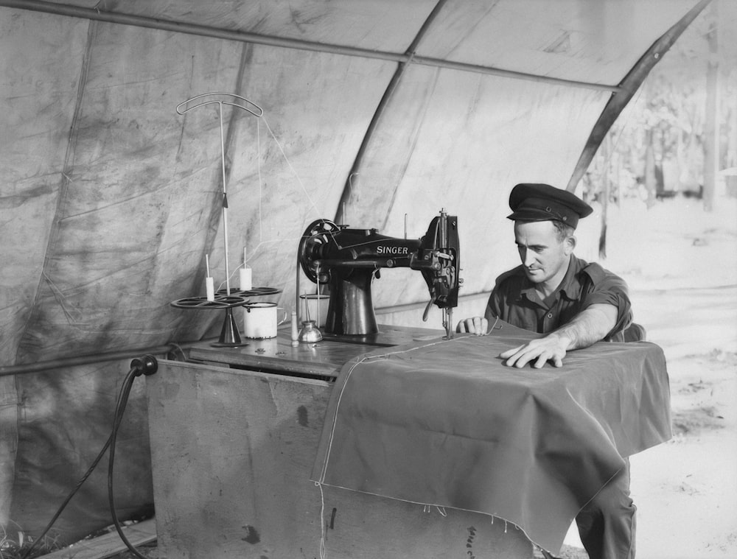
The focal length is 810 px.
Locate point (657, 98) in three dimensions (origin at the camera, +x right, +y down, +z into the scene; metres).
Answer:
(1.77, -1.11, 4.95)

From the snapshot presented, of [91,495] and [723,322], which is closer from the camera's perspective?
[91,495]

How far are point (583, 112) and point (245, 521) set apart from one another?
3046mm

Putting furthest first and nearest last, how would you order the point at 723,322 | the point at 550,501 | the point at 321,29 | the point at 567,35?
1. the point at 723,322
2. the point at 567,35
3. the point at 321,29
4. the point at 550,501

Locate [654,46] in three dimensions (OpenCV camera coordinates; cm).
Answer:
(148, -121, 420)

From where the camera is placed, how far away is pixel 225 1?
8.20ft

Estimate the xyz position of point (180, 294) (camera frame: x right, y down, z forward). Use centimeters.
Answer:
(-73, 6, 315)

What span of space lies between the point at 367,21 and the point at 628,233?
2963 millimetres

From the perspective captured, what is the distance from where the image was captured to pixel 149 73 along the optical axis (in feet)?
8.28

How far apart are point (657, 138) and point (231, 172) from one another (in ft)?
10.4

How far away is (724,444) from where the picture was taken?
475 cm

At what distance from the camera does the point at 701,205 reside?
16.4 ft

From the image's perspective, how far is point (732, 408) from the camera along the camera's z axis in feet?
16.0

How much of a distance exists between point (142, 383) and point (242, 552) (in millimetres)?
1172

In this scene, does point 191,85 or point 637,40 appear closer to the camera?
point 191,85

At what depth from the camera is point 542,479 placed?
1.65m

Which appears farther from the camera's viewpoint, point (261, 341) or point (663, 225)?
point (663, 225)

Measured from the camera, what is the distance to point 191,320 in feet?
10.8

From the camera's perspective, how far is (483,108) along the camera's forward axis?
379 cm

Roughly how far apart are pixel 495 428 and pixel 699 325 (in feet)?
12.8

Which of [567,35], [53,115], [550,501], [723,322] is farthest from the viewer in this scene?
[723,322]

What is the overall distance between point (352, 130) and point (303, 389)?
1.53 m

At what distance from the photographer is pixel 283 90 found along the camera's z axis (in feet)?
9.62
